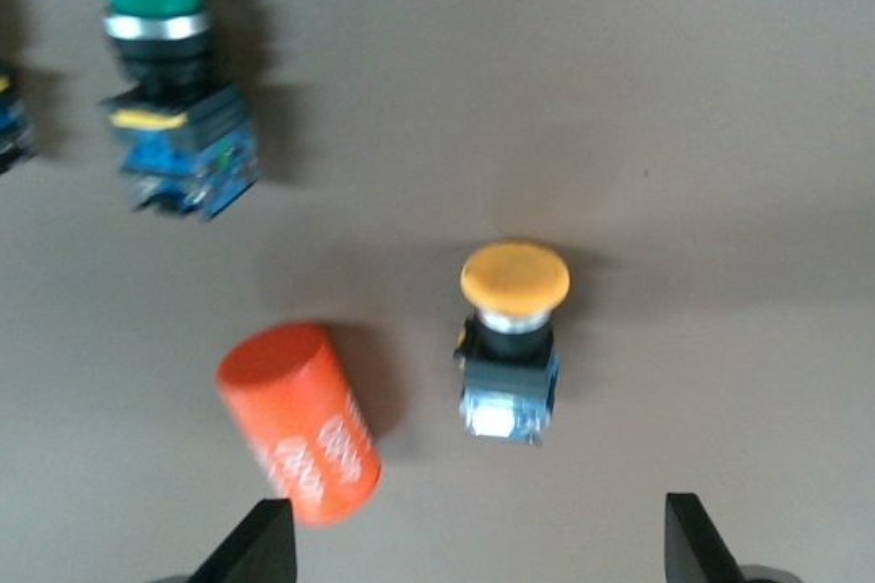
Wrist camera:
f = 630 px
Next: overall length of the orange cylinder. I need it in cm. close to 9.0 cm
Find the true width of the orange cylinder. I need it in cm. Maybe 4.6 cm.
